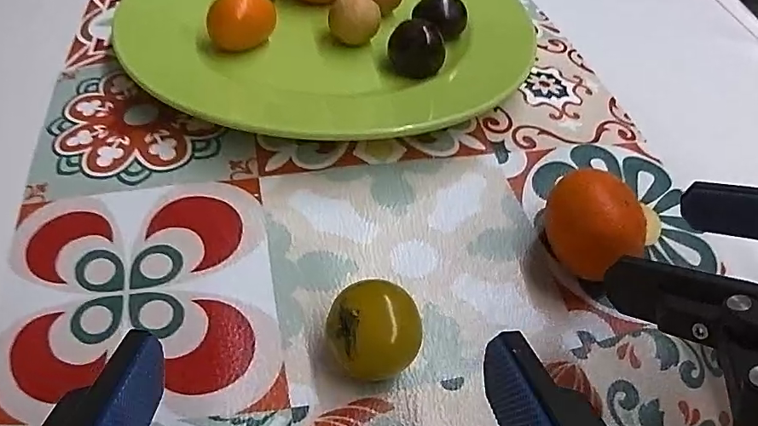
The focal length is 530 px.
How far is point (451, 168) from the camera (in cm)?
20.8
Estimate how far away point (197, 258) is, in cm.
17.6
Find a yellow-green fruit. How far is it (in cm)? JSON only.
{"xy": [374, 319], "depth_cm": 13.7}
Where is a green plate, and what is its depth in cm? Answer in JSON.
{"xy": [309, 89], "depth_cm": 22.7}
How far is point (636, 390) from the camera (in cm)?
14.6
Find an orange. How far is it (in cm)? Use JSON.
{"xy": [593, 219], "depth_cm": 15.5}
